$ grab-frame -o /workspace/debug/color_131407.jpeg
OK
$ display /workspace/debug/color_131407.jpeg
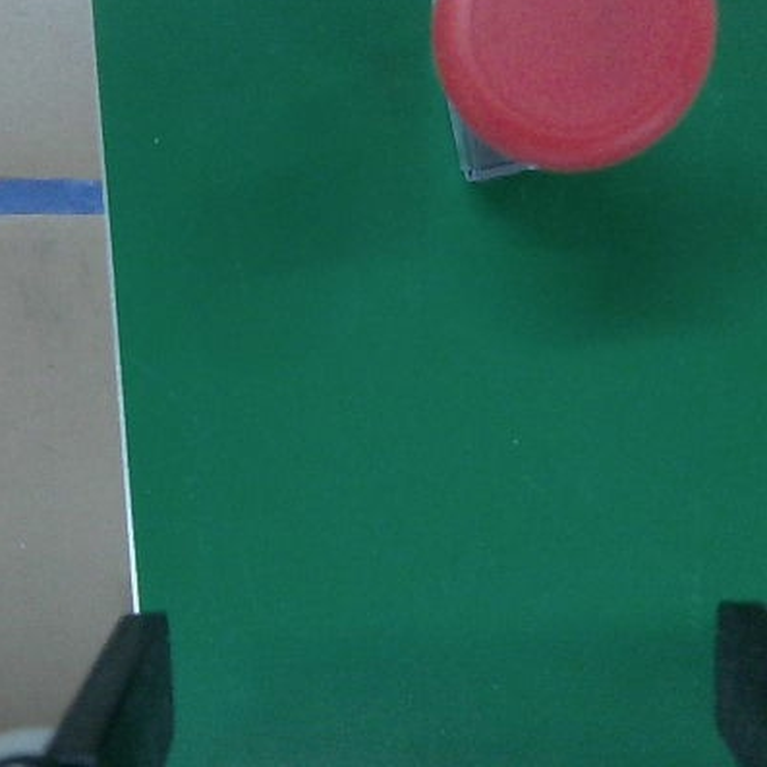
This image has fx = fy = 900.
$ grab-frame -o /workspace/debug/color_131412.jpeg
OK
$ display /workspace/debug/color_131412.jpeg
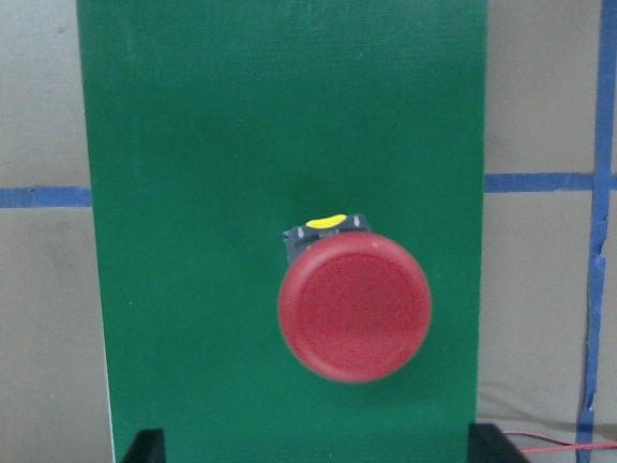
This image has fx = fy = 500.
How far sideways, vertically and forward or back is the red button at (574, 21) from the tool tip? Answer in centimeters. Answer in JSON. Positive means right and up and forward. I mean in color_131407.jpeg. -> {"right_cm": 1.7, "up_cm": 10.1, "forward_cm": -2.2}
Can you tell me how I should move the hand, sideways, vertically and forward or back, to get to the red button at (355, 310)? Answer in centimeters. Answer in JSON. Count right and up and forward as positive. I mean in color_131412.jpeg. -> {"right_cm": 1.2, "up_cm": 4.2, "forward_cm": -0.3}
